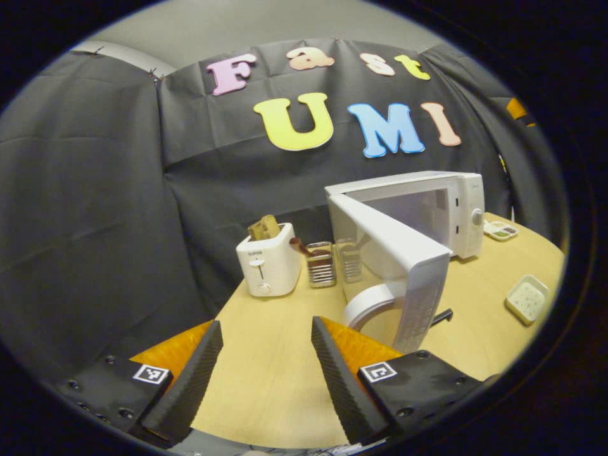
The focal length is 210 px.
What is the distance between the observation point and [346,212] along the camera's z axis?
0.278m

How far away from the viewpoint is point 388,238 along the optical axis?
0.154 metres

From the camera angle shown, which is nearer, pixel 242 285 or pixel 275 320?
pixel 275 320

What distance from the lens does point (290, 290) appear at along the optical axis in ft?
1.768

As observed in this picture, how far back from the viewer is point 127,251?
501mm

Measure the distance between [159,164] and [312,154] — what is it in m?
0.685

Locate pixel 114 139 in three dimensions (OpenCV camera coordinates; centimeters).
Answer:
(-70.9, -41.8, 45.0)

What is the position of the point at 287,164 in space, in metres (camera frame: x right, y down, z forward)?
(-0.062, -0.301, 0.813)

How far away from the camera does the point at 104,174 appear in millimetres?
422

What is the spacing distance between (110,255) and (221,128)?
0.767 metres

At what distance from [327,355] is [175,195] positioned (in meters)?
0.928

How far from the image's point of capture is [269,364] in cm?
28.9

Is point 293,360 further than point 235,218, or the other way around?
point 235,218

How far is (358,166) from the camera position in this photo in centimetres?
84.5

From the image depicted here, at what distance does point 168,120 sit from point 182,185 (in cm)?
44.1

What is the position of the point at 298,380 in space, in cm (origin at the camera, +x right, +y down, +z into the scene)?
(0.9, 28.5, 24.6)

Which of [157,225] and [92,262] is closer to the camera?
[92,262]

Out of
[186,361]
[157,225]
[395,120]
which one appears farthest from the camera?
[395,120]

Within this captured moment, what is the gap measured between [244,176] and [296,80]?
0.650m

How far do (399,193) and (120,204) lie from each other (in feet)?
2.867

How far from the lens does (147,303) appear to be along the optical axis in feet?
1.735

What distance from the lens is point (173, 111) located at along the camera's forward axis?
72.0 cm

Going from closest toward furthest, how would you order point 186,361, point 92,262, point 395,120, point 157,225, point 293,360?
point 186,361 < point 293,360 < point 92,262 < point 157,225 < point 395,120
